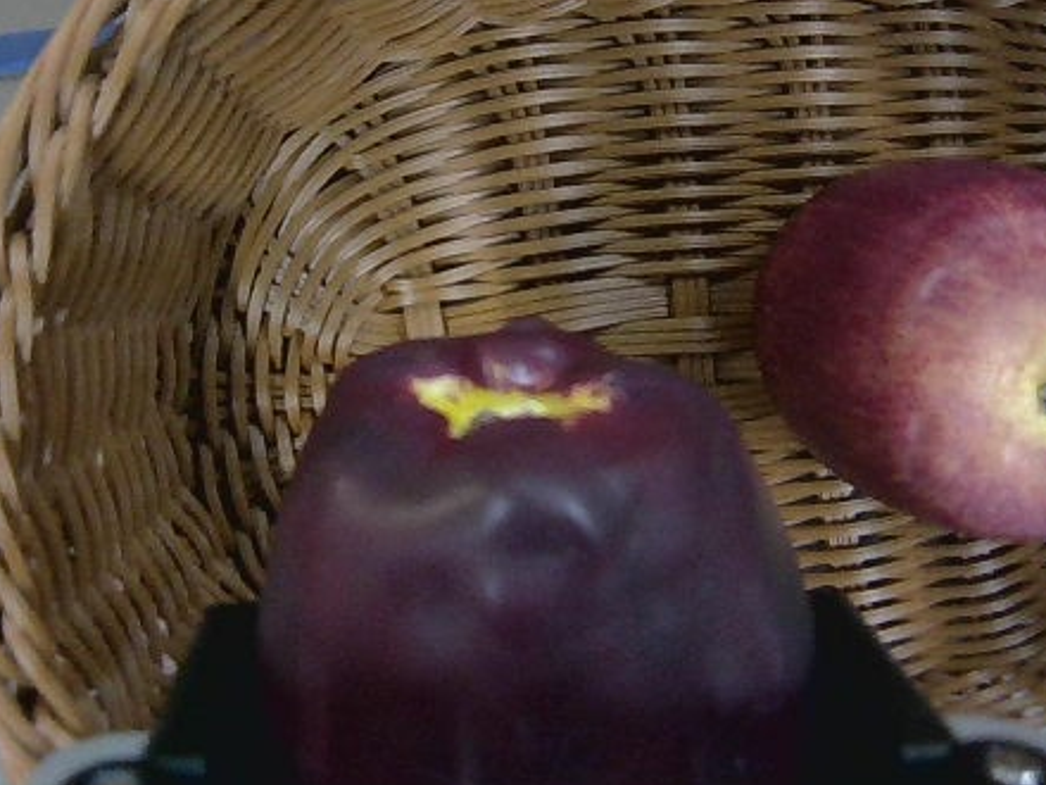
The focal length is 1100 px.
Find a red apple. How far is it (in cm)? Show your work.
Position in the image: (975, 327)
Edge pixels: (975, 160), (975, 534)
Apparent size = 534 - 160 = 374 px
True size ≈ 6.9 cm
Distance = focal length * true size / apparent size = 1100 * 6.9 / 374 = 20.3 cm
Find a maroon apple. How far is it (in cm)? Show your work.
Position in the image: (533, 600)
Edge pixels: (269, 567), (795, 567)
Apparent size = 795 - 269 = 526 px
True size ≈ 7.7 cm
Distance = focal length * true size / apparent size = 1100 * 7.7 / 526 = 16.1 cm
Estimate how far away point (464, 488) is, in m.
0.159
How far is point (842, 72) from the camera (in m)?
0.255
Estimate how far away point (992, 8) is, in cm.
26.5
